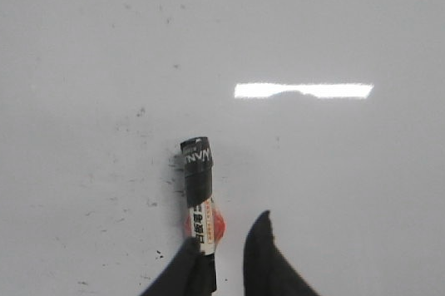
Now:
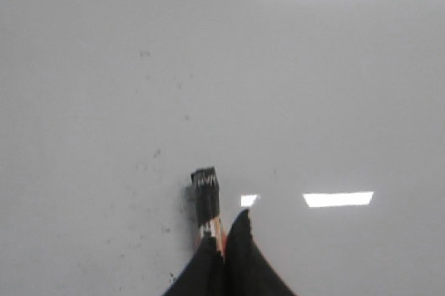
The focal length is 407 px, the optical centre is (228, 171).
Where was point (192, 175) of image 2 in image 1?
[182, 144]
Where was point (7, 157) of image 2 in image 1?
out of view
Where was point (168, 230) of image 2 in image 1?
[155, 204]
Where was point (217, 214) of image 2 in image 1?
[209, 195]
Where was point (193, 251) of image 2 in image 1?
[183, 227]
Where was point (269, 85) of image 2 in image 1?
[279, 30]
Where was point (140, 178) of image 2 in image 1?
[120, 143]
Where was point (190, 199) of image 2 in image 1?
[180, 170]
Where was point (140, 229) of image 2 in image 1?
[122, 201]
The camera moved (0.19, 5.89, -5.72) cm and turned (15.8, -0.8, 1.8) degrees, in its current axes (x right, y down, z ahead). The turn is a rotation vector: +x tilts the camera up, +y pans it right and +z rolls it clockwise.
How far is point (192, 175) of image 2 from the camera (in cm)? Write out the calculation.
Match in image 1: (182, 144)
Lens distortion: small
Without the rotation = (182, 144) rotated by (-15.8, 0.8, -1.8) degrees = (188, 259)
Disparity in y = 259 − 175 = 84 px
Pixels from centre = 259 − 171 = 88 px
Depth = (focal length × move down − pixels from centre × move ahead) / disparity = (407 × 5.89 − 88 × (-5.72)) / 84 = (2397.23 − (-503.36)) / 84 = 2900.59 / 84 = 34.5 cm
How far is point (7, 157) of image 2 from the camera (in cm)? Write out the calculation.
Match in image 1: out of view, so can't triangulate
Depth ≈ 35.2 cm
